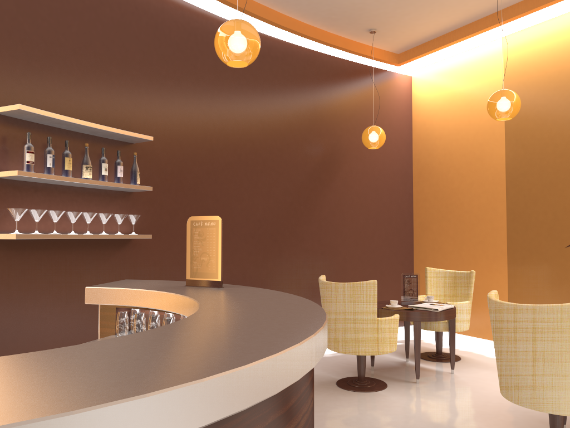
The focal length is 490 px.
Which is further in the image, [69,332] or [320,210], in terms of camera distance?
[320,210]

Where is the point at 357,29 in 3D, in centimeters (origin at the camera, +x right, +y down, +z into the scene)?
(91, -232, 621)

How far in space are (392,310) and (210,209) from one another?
6.99 feet

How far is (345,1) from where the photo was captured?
548 centimetres

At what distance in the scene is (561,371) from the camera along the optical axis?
2.88 m

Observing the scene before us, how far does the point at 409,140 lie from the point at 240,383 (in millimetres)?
6696

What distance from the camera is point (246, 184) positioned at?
5606mm

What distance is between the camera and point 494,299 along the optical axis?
3241 mm

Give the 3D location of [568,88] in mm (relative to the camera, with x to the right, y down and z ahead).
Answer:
(3124, -1379, 5448)

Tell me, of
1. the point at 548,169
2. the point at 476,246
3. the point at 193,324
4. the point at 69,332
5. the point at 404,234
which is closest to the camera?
the point at 193,324

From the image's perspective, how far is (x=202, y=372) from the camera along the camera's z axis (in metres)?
1.07

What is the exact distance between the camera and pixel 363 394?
438 centimetres

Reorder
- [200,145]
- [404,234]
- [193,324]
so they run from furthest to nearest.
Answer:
[404,234] > [200,145] > [193,324]

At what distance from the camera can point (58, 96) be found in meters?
3.87

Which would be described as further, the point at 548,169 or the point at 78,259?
the point at 548,169

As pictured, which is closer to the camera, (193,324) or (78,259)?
(193,324)

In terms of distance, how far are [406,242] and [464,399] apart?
322 cm

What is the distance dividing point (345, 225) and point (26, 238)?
414 cm

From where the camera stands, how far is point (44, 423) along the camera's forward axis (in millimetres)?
803

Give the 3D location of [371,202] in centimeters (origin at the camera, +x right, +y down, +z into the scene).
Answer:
(120, -17, 688)

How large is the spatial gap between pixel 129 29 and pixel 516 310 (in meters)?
3.92

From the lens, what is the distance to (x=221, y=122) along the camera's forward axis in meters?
5.38

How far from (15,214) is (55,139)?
750 mm
